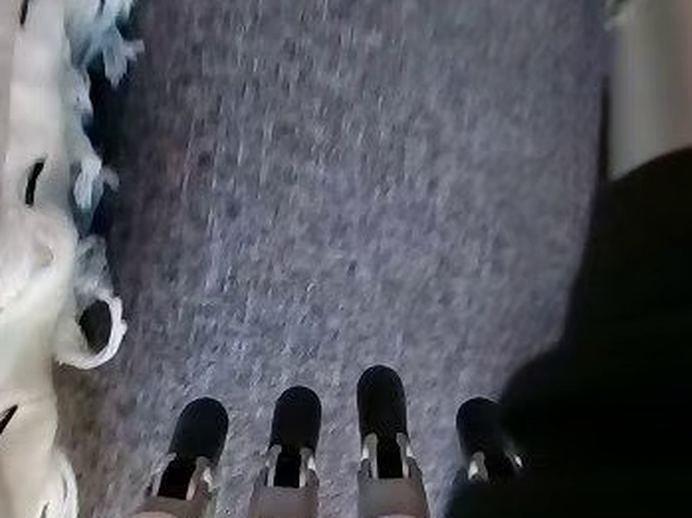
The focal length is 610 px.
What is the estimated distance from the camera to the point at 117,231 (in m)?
0.199

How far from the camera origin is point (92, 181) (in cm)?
19.5

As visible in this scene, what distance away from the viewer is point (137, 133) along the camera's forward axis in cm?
20.5

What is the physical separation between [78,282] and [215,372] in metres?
0.054

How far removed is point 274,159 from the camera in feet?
0.729

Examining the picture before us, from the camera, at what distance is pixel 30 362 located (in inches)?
7.11

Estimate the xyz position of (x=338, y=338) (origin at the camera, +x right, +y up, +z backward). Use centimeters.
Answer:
(-0.3, -3.2, -24.4)

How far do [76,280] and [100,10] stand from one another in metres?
0.091

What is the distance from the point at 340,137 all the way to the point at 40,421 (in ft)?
0.466

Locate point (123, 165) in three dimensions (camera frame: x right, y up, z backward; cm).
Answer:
(-7.4, 3.1, -20.3)

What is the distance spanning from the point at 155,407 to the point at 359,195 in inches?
4.37

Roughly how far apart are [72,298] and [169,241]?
0.035m

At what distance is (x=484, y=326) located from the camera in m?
0.307

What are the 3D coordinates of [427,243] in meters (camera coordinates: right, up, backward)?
(0.037, 0.007, -0.276)

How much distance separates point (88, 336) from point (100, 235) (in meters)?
0.032

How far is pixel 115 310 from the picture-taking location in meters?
0.196

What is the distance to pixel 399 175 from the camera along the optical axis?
26.0 cm

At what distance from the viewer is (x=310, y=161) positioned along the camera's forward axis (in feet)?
0.759
